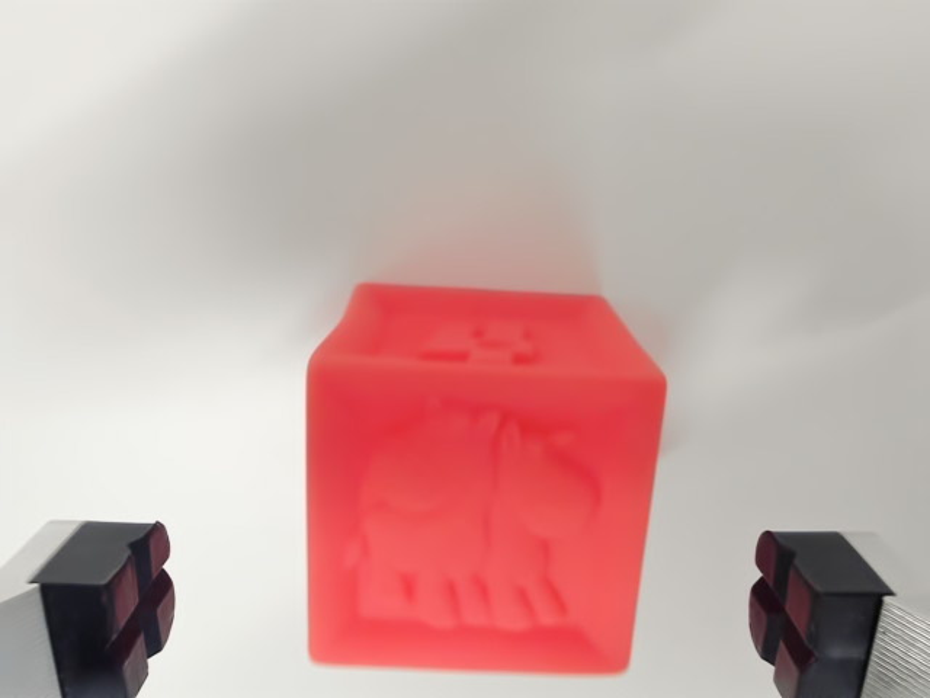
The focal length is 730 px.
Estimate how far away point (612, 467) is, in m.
0.115
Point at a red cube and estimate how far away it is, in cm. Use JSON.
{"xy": [486, 425], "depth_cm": 11.3}
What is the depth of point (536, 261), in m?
0.155
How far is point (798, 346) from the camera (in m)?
0.159
